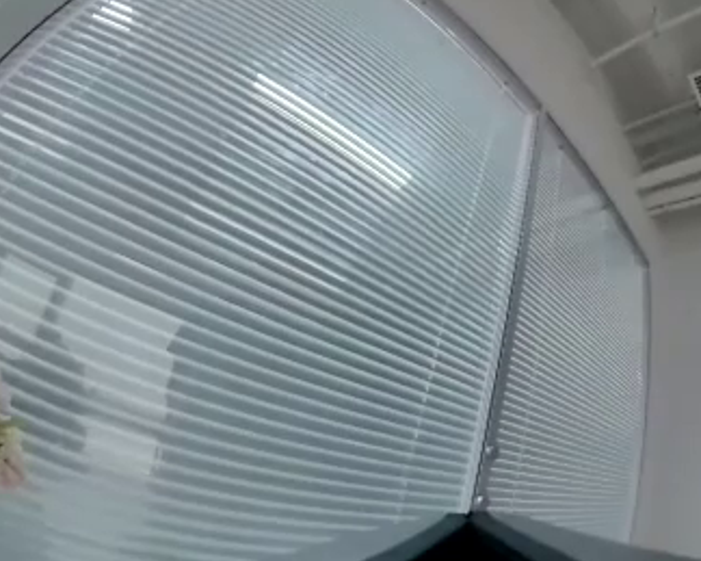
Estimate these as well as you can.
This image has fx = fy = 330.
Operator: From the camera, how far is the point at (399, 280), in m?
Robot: 0.566 m
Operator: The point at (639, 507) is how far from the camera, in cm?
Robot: 76.1 cm
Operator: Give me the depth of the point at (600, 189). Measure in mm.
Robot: 1017 mm
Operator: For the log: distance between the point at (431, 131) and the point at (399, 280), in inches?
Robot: 14.0 in
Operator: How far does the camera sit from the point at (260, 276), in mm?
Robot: 478 mm
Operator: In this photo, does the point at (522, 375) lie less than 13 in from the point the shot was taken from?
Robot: no
